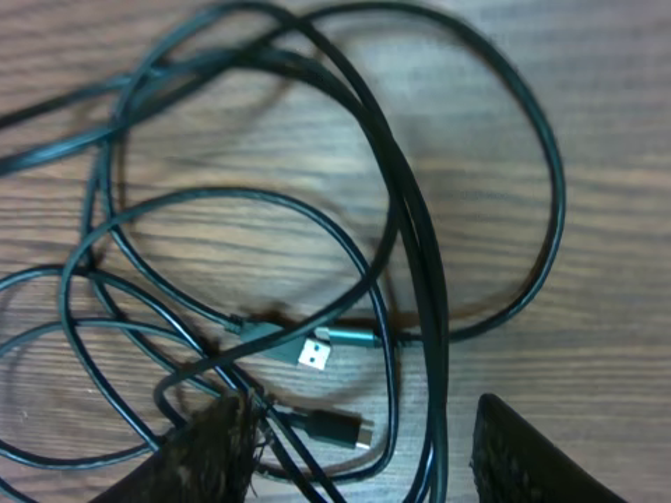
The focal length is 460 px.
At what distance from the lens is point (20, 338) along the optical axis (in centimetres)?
23.5

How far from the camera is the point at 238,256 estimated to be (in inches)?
8.20

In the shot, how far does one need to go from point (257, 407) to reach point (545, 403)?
13.5 centimetres

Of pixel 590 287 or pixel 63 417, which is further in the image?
pixel 63 417

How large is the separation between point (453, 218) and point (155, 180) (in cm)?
13.1

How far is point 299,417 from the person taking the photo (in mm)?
222

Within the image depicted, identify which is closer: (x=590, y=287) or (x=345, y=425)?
(x=590, y=287)

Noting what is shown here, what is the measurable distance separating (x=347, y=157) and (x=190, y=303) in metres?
0.099

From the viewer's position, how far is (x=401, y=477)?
0.731ft

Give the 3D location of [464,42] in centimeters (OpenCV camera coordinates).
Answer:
(5.0, -8.0, 17.0)

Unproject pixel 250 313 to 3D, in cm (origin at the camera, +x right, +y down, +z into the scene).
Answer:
(-3.9, 2.9, 21.4)

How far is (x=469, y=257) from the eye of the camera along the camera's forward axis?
0.622 feet

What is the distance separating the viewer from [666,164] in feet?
0.546

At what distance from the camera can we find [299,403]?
222 mm

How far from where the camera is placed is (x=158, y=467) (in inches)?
2.56

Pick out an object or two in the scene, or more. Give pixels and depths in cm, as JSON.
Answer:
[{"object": "small plug", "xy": [341, 432], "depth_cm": 21.5}, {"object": "USB plug", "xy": [316, 348], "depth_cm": 20.7}]

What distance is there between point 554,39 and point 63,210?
22.3 centimetres

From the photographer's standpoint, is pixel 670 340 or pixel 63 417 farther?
pixel 63 417
